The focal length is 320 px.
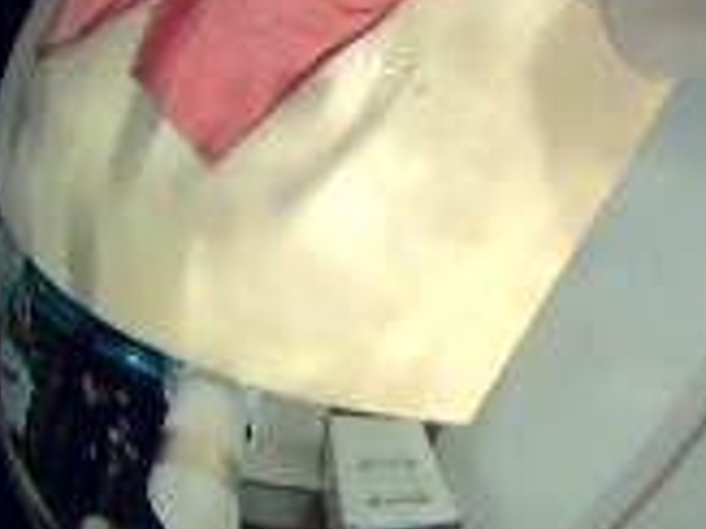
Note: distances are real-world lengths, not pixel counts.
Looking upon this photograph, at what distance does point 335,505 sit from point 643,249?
127.7cm

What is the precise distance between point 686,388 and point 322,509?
173.9 cm

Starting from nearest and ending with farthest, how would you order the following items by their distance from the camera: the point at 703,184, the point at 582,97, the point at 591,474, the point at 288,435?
the point at 582,97, the point at 703,184, the point at 591,474, the point at 288,435

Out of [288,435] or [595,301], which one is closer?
[595,301]

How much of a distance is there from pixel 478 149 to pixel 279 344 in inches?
11.35

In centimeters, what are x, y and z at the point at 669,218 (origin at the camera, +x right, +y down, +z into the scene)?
(73.5, -12.0, 52.0)

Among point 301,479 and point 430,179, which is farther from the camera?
point 301,479

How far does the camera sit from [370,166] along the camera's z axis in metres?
0.31

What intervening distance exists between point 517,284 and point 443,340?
0.370 feet

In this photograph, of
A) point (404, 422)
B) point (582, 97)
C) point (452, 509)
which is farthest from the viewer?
point (404, 422)

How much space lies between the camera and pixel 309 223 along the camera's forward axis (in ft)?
1.08

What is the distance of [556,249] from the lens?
33.8cm

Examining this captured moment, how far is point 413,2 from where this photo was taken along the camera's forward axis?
0.820ft

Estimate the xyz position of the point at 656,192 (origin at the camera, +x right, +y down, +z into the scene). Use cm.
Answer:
(75.1, -20.3, 57.4)

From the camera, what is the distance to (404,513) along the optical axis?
923 mm

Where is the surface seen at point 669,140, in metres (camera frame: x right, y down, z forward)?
(0.810, -0.373, 0.559)

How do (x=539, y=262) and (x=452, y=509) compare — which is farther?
(x=452, y=509)

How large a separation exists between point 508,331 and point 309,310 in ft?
0.78

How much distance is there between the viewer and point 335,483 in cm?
106.1

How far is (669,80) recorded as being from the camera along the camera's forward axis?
0.24 meters

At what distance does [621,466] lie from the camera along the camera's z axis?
0.50 metres

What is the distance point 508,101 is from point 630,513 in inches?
34.68

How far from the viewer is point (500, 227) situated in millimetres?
329
